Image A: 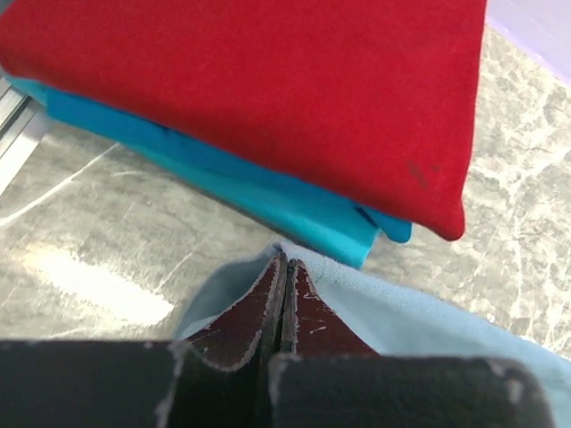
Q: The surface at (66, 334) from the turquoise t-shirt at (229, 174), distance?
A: 119 mm
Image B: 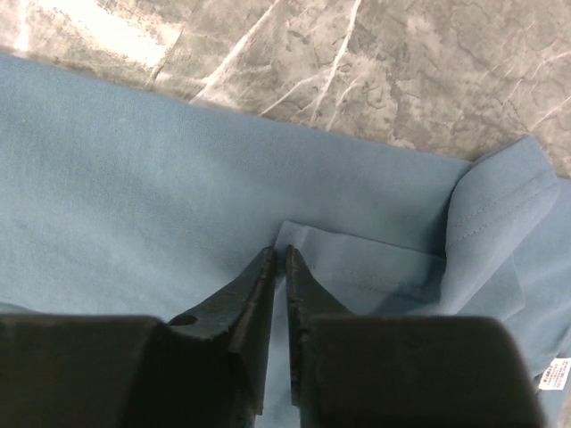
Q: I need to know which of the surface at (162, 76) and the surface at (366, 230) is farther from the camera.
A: The surface at (366, 230)
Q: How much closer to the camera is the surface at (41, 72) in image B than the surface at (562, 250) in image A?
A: 265 mm
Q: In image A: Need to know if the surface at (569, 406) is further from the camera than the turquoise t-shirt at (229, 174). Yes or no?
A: Yes
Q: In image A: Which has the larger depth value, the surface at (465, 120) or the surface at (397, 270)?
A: The surface at (397, 270)
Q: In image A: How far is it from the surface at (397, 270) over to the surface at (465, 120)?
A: 112 mm
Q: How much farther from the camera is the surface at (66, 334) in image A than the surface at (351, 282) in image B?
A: 63 mm
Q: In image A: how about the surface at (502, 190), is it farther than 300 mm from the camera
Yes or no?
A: Yes
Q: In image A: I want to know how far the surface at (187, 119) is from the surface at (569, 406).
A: 344 mm
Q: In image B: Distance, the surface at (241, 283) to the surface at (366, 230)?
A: 76 mm
